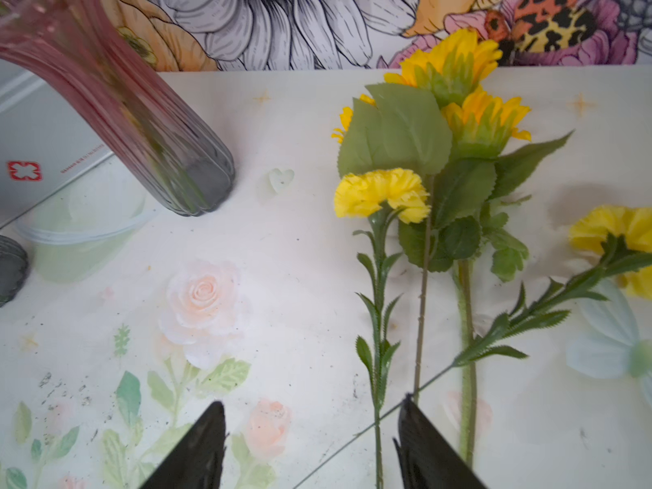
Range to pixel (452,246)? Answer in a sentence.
The depth of pixel (452,246) is 0.248 meters.

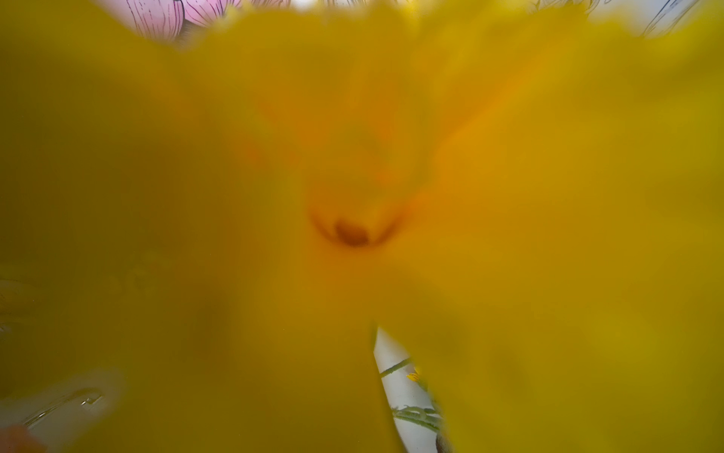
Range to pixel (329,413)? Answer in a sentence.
The depth of pixel (329,413) is 0.065 meters.

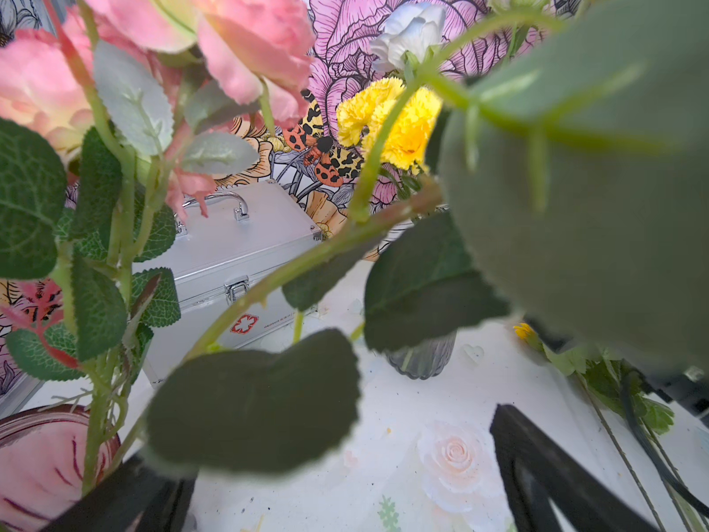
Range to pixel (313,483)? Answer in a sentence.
The depth of pixel (313,483) is 0.346 meters.

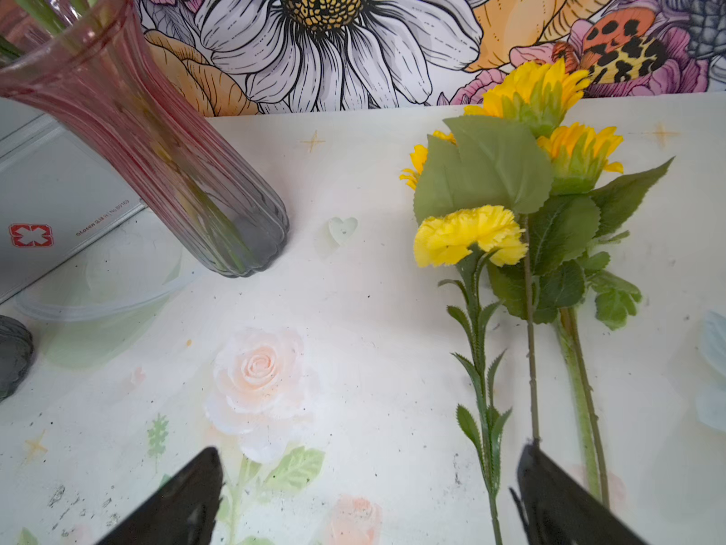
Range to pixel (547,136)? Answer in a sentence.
The depth of pixel (547,136) is 0.233 meters.

